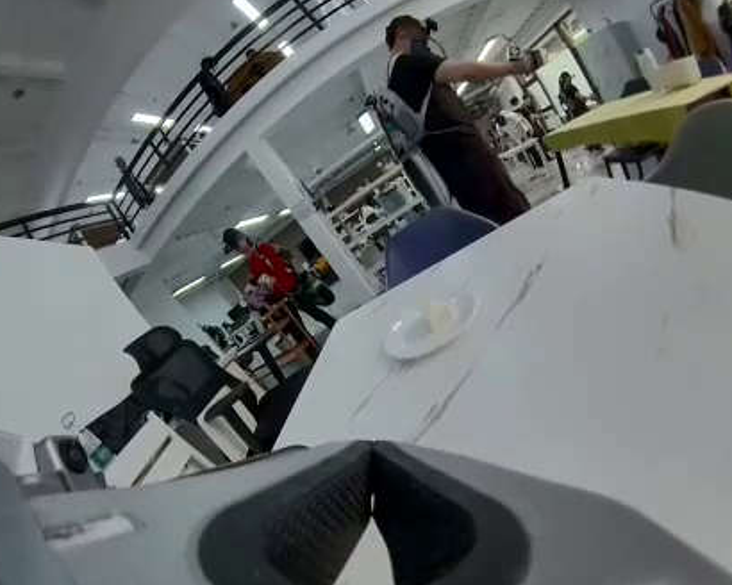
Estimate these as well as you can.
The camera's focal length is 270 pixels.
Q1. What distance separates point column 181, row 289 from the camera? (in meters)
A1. 4.534

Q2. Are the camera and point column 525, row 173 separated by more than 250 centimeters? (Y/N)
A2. Y

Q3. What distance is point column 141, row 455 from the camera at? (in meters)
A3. 0.742

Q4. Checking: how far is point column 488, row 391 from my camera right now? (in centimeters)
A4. 21.4

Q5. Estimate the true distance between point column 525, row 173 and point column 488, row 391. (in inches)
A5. 208.2

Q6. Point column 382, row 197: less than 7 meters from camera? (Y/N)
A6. Y

